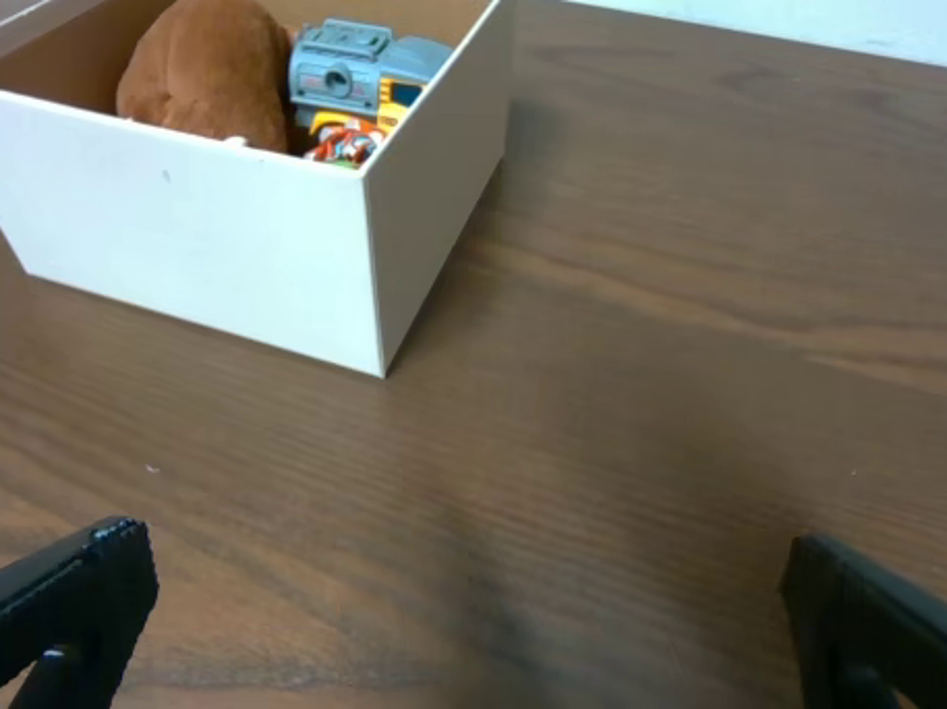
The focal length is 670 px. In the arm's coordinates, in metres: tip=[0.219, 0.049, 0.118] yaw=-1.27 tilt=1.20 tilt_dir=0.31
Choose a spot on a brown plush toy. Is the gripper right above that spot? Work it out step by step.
Brown plush toy: pixel (204, 86)
Where the gripper would land: below the picture
Error right in the picture ≈ -0.122 m
Error up in the picture ≈ 0.256 m
Picture right, in the arm's axes = (cos(yaw), sin(yaw)) = (cos(-1.27), sin(-1.27)) = (0.296, -0.955)
Picture up, in the arm's axes = (-sin(yaw), cos(yaw)) = (0.955, 0.296)
Move = error right × picture right + error up × picture up = -0.122 × (0.296, -0.955) + 0.256 × (0.955, 0.296) = (0.208, 0.192) m
Target = tip + move = (0.219, 0.049) + (0.208, 0.192) = (0.427, 0.241) m
Distance to move = √(0.208² + 0.192²) = 0.283 m
Lined up (within 0.02 m)? 0.283 ≥ 0.02, so no
